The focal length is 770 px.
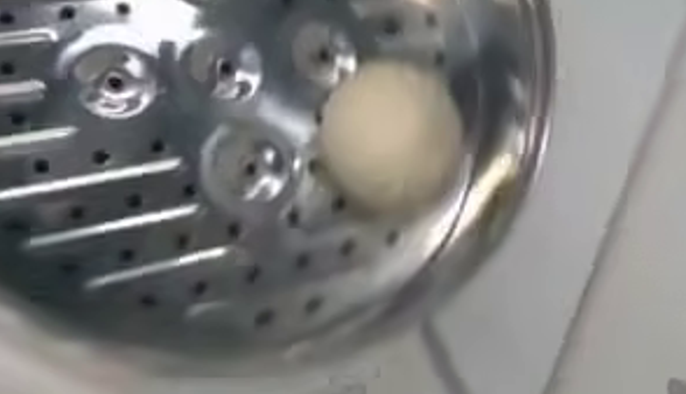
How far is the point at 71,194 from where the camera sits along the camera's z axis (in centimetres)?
37.3

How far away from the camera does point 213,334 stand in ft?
1.242

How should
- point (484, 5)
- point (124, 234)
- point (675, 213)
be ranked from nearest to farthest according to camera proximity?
point (124, 234)
point (484, 5)
point (675, 213)

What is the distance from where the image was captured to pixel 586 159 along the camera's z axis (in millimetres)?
619

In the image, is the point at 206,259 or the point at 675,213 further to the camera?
the point at 675,213

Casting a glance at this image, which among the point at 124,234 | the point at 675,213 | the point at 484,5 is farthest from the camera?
the point at 675,213

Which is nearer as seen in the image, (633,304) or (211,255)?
(211,255)

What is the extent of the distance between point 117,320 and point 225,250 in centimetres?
5.7

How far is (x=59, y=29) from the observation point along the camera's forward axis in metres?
0.385

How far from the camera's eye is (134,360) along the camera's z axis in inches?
12.14

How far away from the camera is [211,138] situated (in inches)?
15.57

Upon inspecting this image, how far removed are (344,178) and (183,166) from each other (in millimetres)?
77

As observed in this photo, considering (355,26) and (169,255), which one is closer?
(169,255)

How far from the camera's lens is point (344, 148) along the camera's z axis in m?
0.388

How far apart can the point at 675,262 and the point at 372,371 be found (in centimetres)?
24.8

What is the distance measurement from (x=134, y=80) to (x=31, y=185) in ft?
0.219

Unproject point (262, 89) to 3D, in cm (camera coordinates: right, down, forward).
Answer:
(-3.9, -5.4, 40.6)

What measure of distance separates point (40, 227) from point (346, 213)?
140mm

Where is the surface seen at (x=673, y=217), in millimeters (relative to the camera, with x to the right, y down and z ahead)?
(261, 16, 577)

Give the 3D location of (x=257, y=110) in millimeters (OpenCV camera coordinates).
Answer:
(-41, -43, 405)

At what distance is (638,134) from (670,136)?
2.8 centimetres

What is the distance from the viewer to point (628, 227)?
23.78 inches

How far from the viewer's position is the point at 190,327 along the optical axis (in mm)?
377
